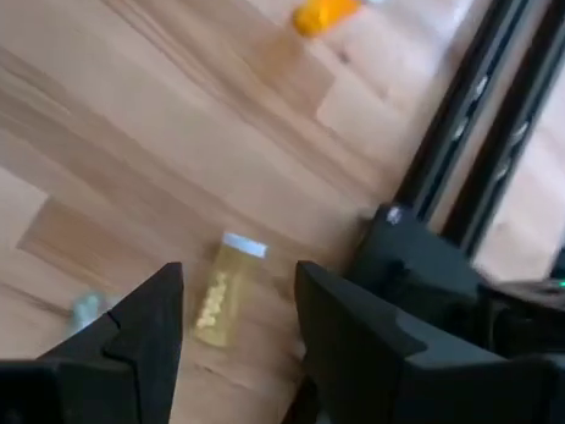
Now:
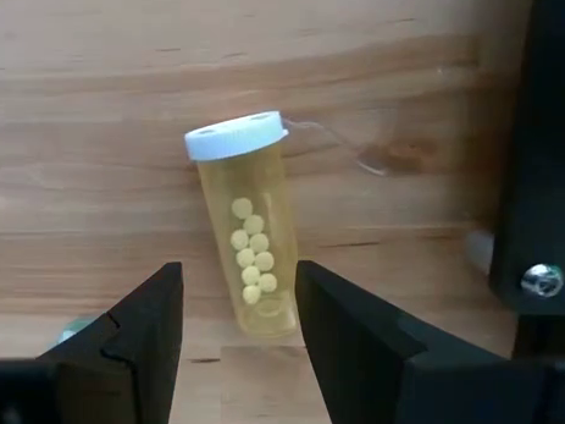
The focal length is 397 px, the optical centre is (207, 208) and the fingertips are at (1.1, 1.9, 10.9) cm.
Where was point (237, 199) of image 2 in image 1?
[221, 272]
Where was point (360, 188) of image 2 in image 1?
[269, 298]
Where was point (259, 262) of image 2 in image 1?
[212, 308]
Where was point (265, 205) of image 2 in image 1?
[231, 282]
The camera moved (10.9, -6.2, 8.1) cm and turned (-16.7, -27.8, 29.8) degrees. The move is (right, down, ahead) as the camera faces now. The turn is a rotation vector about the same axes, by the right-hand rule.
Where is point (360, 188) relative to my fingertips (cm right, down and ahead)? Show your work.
In image 1: (269, 298)
Lens distortion: small
Corrected for the turn = (269, 298) rotated by (16.7, 27.8, -29.8) degrees = (508, 80)
Disparity in x = 508 - 360 = 148 px
Pixels from centre = 508 - 207 = 301 px
Depth = (focal length * move right - pixels from centre * move ahead) / disparity = (397 * 10.9 - 301 * 8.1) / 148 = (4327.3 - 2438.1) / 148 = 1889.2 / 148 = 12.8 cm
Right of the camera = (x - centre x) * depth / focal length = (360 - 207) * 12.8 / 397 = 4.9 cm
Down from the camera = (y - centre y) * depth / focal length = (188 - 208) * 12.8 / 397 = -0.6 cm
Offset = (right, down, depth) - fingertips = (4.9, -0.6, 12.8) - (1.1, 1.9, 10.9) = (3.8, -2.5, 1.9) cm
Would the fingertips close on that exact spot? no
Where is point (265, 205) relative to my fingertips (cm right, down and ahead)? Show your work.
In image 1: (231, 282)
Lens distortion: small
Corrected for the turn = (231, 282) rotated by (16.7, 27.8, -29.8) degrees = (448, 89)
Disparity in x = 448 - 265 = 183 px
Pixels from centre = 448 - 207 = 241 px
Depth = (focal length * move right - pixels from centre * move ahead) / disparity = (397 * 10.9 - 241 * 8.1) / 183 = (4327.3 - 1952.1) / 183 = 2375.2 / 183 = 13.0 cm
Right of the camera = (x - centre x) * depth / focal length = (265 - 207) * 13.0 / 397 = 1.9 cm
Down from the camera = (y - centre y) * depth / focal length = (205 - 208) * 13.0 / 397 = -0.1 cm
Offset = (right, down, depth) - fingertips = (1.9, -0.1, 13.0) - (1.1, 1.9, 10.9) = (0.8, -2.0, 2.1) cm
Would the fingertips close on that exact spot? no
